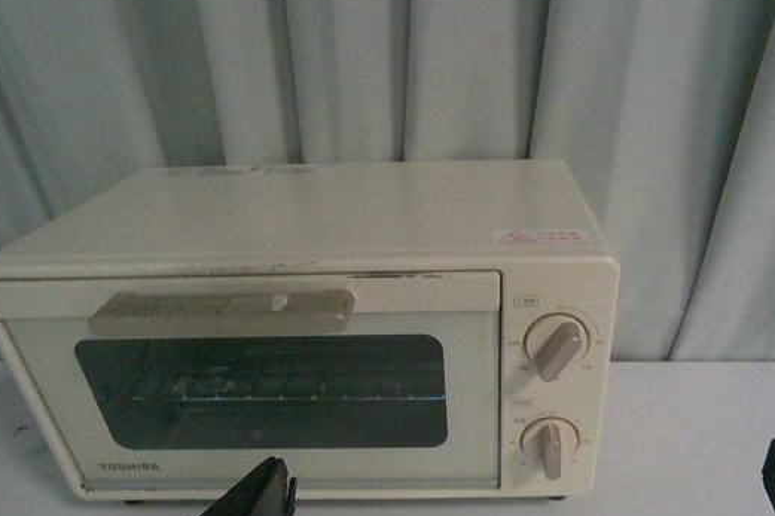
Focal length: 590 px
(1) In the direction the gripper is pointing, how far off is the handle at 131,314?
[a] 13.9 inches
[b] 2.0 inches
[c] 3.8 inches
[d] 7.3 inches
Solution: [d] 7.3 inches
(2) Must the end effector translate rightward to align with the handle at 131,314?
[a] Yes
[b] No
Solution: [b] No
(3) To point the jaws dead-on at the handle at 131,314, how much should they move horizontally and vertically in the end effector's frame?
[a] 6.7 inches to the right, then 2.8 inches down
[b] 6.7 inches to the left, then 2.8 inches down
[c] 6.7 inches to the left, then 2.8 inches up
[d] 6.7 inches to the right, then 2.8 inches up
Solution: [b] 6.7 inches to the left, then 2.8 inches down
